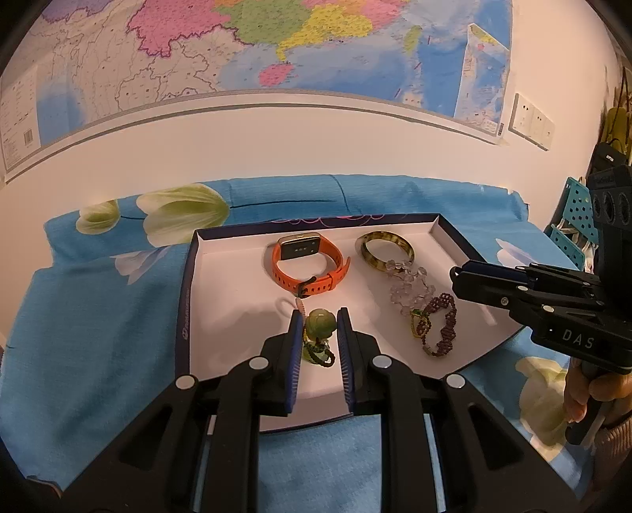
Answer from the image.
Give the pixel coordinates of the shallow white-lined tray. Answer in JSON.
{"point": [237, 284]}

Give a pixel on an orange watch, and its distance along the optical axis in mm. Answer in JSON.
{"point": [308, 268], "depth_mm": 231}

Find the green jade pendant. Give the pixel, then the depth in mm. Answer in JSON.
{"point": [320, 326], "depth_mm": 120}

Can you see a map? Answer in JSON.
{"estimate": true}

